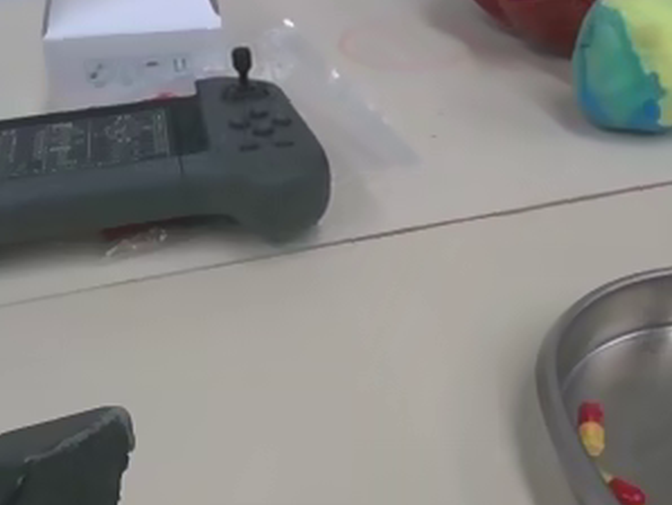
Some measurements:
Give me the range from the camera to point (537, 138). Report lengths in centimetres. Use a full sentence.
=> Point (537, 138) lies at roughly 43.7 cm from the camera.
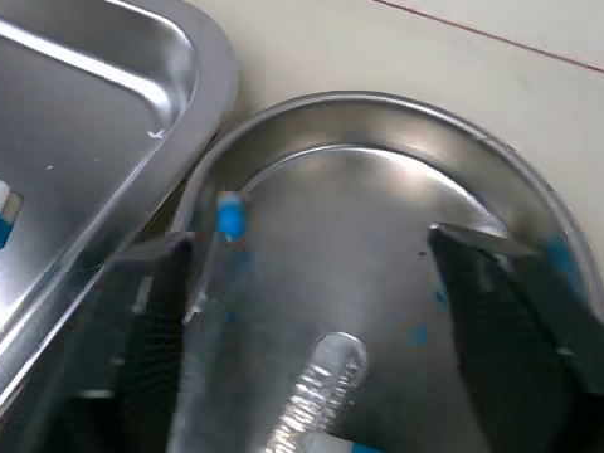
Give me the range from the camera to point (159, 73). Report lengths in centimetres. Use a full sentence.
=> Point (159, 73) lies at roughly 17.6 cm from the camera.
